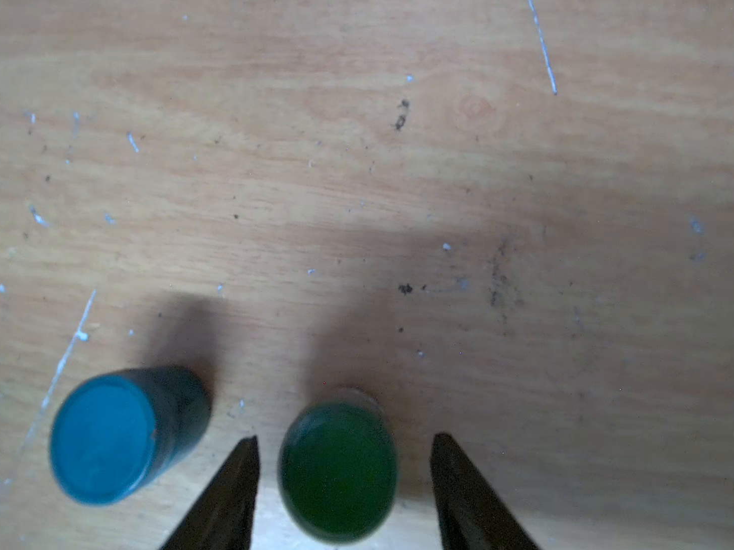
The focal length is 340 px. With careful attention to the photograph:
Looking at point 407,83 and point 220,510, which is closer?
point 220,510

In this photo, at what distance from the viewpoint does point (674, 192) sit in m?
0.14

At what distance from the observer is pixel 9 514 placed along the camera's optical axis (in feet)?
0.38

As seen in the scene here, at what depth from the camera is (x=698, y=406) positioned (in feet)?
0.42

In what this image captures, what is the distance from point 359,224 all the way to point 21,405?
0.489 ft

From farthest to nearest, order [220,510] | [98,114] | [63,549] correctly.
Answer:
[98,114] → [63,549] → [220,510]

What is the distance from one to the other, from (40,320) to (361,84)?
6.40 inches

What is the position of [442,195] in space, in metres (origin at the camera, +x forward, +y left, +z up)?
(0.137, -0.030, 0.030)

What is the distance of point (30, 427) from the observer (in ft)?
0.40

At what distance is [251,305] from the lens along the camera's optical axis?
0.13 metres

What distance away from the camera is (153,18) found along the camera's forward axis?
14.9cm

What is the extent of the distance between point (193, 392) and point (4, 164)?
0.14 metres

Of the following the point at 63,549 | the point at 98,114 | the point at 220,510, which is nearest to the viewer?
the point at 220,510

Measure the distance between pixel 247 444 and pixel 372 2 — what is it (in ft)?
0.57

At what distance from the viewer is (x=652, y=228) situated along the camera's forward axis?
136mm

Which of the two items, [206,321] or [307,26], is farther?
[307,26]

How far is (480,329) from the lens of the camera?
129mm

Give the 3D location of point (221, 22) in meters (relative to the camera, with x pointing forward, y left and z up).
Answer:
(0.148, 0.068, 0.111)

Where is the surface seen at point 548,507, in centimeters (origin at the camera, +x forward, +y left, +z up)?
(12.1, -6.0, -7.2)

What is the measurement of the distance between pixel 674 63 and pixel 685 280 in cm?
8.5

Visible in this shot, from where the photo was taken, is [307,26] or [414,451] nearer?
[414,451]

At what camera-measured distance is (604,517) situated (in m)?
0.12
